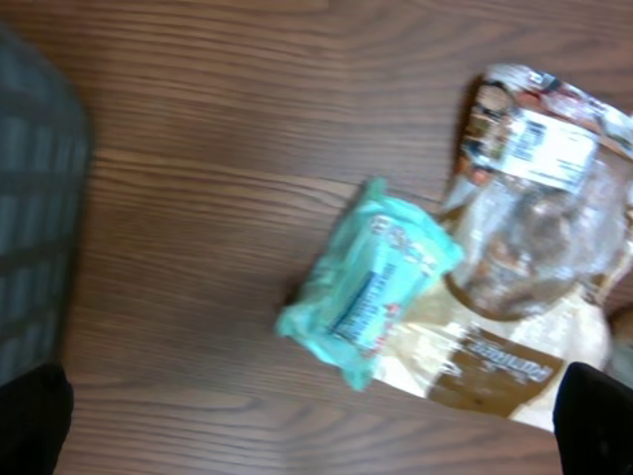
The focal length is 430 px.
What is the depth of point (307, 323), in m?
0.278
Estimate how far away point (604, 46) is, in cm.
28.8
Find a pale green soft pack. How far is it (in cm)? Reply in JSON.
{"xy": [389, 255], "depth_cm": 27.4}
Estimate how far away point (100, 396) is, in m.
0.312
